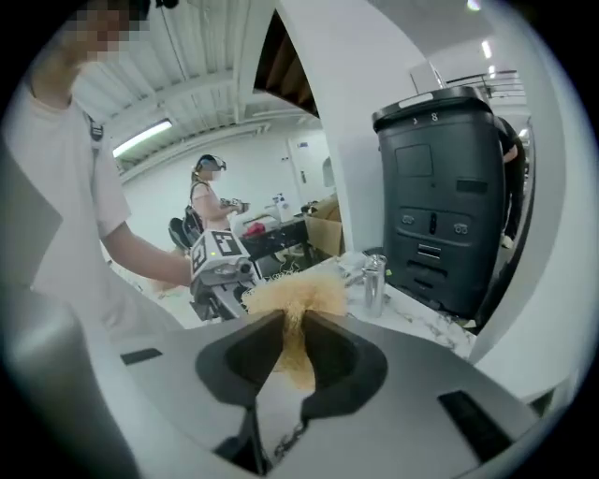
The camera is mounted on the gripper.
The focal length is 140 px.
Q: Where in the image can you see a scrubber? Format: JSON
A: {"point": [297, 297]}
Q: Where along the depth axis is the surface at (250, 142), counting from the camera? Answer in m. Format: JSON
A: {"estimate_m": 2.72}
